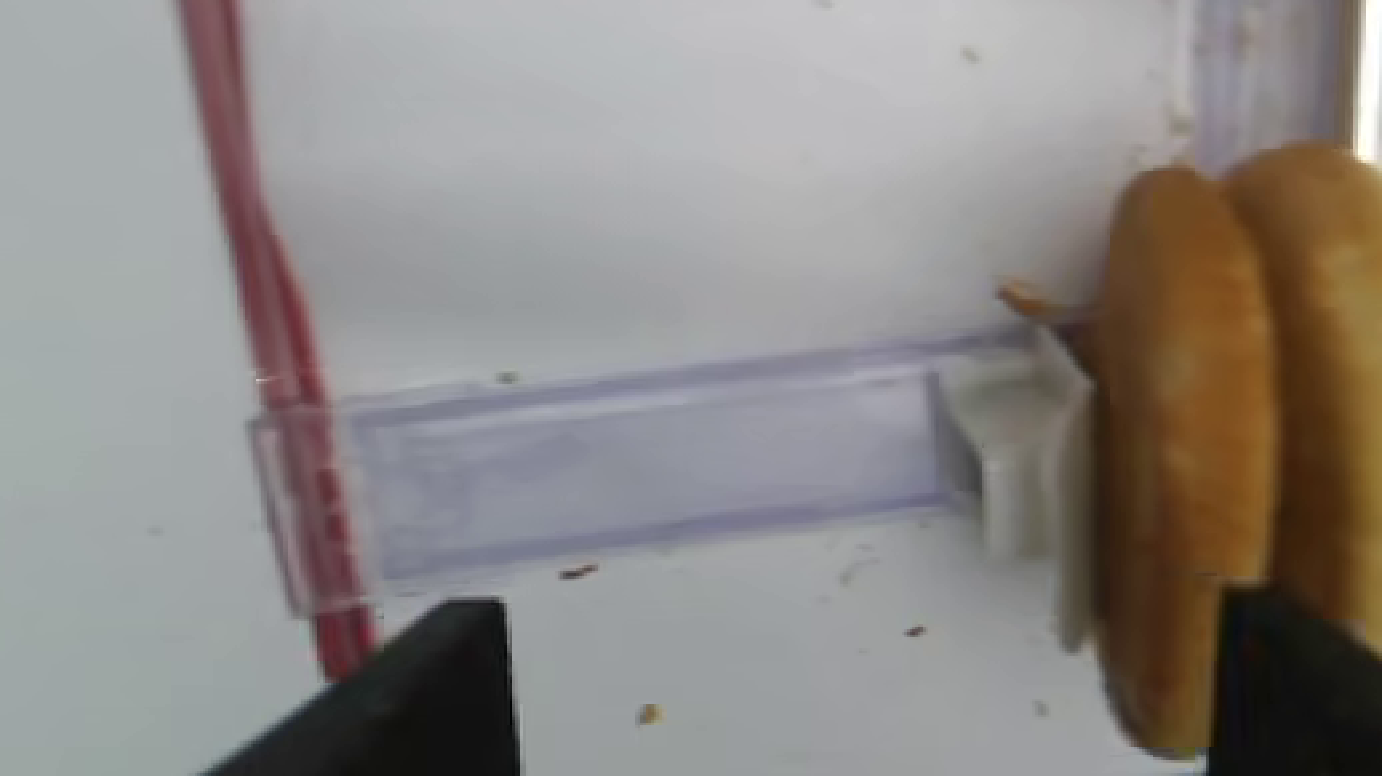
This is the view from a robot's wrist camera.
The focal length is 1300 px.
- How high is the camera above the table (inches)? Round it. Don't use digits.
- Nine inches.
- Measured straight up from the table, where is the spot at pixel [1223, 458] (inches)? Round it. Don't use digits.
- Three inches.
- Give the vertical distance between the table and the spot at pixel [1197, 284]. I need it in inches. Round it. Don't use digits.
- Three inches.
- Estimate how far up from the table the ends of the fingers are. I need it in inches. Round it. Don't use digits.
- Five inches.
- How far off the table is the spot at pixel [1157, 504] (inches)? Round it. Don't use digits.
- Three inches.
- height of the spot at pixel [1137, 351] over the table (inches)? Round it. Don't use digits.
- Three inches.
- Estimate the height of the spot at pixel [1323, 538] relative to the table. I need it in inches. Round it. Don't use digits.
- Three inches.
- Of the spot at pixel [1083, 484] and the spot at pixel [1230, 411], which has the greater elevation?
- The spot at pixel [1230, 411].
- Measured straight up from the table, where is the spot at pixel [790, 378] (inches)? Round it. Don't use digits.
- Zero inches.
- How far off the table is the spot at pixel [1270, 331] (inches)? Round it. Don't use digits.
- Three inches.
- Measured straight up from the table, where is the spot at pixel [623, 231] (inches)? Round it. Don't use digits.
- Zero inches.
